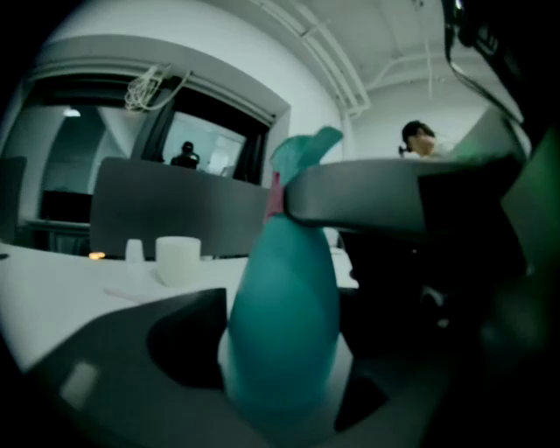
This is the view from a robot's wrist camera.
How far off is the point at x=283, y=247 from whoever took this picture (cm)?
~7.3 cm
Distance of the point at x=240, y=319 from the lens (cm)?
~5.7 cm
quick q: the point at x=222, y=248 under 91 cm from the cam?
Yes
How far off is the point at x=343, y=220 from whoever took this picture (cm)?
~6.0 cm
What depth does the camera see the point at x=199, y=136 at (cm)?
~81.3 cm
